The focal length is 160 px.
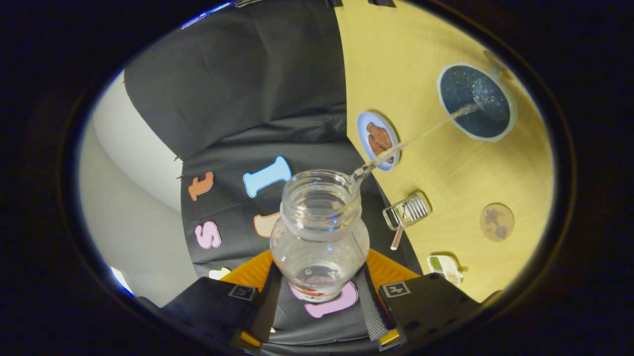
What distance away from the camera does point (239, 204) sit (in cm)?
88.4

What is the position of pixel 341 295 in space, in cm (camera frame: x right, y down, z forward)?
(8.9, 59.8, 58.0)

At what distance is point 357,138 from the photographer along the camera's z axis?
0.640 meters

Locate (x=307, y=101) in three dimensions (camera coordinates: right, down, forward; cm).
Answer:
(-10.0, -65.5, 97.4)

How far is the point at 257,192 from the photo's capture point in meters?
0.885

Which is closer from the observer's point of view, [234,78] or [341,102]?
[234,78]

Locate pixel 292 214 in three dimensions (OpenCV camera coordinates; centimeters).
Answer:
(-1.5, 1.8, 8.1)

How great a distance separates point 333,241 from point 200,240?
122.5 cm

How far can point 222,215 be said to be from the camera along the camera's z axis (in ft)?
2.901

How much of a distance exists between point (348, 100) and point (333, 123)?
1.511 ft

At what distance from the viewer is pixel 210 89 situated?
0.673 metres

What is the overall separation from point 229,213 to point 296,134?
726 millimetres

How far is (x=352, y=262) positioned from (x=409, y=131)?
33.5 cm

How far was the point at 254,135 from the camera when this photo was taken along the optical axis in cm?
109.4

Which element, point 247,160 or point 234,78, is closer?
point 234,78

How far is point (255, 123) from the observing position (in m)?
1.105

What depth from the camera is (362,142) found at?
559mm

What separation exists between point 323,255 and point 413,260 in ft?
2.481

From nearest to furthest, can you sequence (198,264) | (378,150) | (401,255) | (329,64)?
(378,150)
(401,255)
(329,64)
(198,264)

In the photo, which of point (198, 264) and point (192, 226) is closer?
point (198, 264)

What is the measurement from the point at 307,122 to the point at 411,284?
1089 millimetres

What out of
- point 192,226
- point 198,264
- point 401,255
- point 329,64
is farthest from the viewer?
point 192,226

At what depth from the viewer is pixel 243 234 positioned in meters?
0.793
